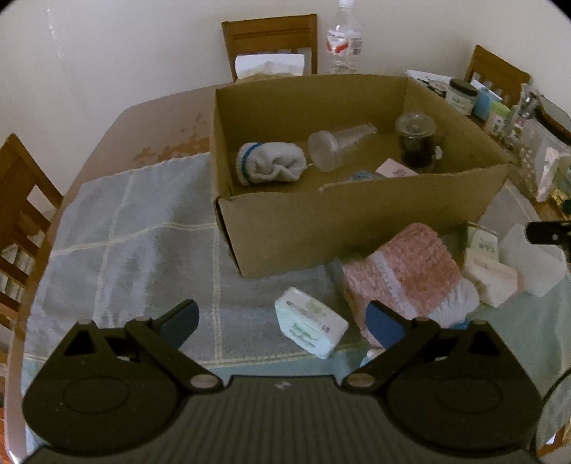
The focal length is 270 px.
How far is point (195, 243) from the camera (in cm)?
27.4
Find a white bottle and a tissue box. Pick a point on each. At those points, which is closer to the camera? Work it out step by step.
White bottle: at (345, 33), depth ≈ 36.4 cm
Tissue box: at (306, 321), depth ≈ 15.8 cm
Comparison: 15.8 < 36.4
Answer: tissue box
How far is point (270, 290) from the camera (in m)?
0.239
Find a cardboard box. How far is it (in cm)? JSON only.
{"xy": [276, 227], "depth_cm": 18.8}
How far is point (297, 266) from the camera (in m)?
0.240
